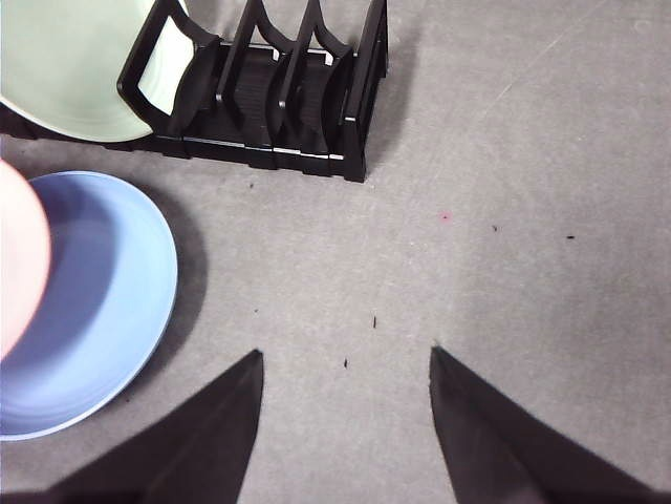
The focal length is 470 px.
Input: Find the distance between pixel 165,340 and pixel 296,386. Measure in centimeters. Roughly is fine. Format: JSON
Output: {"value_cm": 10}
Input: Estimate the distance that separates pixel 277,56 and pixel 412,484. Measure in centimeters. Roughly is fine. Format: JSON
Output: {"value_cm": 35}
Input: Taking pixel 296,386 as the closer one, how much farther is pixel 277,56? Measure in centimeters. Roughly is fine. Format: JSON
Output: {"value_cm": 9}
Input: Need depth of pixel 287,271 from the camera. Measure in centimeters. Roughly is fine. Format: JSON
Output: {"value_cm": 36}
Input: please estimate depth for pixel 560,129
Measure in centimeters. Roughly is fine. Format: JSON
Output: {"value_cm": 38}
